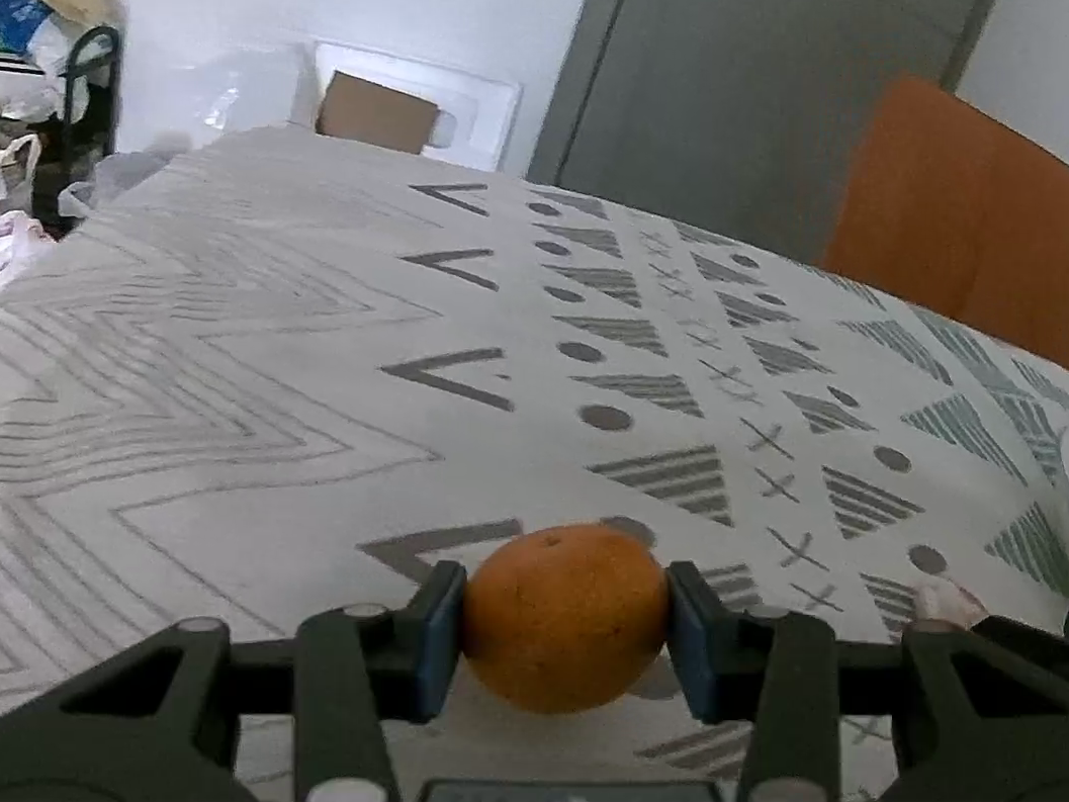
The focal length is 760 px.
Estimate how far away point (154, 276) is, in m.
0.233
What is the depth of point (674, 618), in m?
0.126
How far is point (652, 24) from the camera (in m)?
1.365
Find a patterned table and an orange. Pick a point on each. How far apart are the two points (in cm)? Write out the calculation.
Patterned table: pixel (224, 353), depth: about 21.2 cm
Orange: pixel (564, 616), depth: about 11.9 cm
Offset across the image: about 11.6 cm
Depth offset = 21.2 - 11.9 = 9.3 cm
Straight-line distance = sqrt(offset across the image^2 + depth offset^2) = sqrt(11.6^2 + 9.3^2) = 14.9 cm
